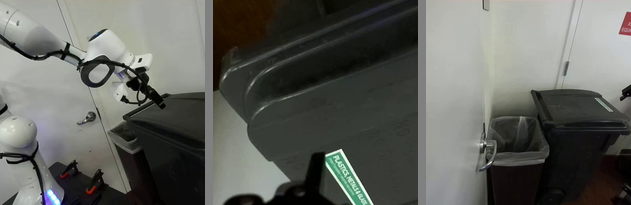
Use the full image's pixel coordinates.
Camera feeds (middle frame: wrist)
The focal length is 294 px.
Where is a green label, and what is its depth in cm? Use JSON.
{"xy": [349, 180], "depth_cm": 45.3}
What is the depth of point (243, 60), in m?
0.32
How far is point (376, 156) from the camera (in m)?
0.42
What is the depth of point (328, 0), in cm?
36.2
